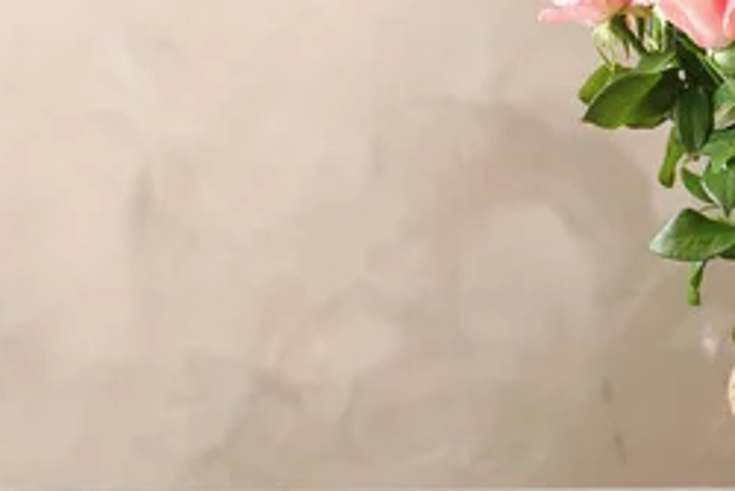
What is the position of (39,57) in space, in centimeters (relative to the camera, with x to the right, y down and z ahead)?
(-30, -17, 191)

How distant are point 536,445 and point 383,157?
11.9 inches

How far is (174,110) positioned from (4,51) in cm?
17

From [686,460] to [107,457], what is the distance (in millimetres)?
538

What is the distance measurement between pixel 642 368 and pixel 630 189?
0.17 m

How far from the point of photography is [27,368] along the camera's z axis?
6.37ft

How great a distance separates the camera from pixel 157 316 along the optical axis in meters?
1.93

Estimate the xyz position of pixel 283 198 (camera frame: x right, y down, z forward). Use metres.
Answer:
(-0.08, -0.04, 1.91)

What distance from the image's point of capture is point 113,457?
1.95 meters

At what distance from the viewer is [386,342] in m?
1.92

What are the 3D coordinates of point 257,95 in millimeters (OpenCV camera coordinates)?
(-101, -138, 1904)

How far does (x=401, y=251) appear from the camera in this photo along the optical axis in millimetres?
1911

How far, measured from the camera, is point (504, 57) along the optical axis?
1892 mm

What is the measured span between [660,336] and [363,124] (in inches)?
13.3

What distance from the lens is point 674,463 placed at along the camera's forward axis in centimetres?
192

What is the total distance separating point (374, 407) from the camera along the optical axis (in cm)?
193

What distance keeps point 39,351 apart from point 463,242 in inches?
15.9

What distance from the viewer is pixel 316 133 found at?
6.25ft
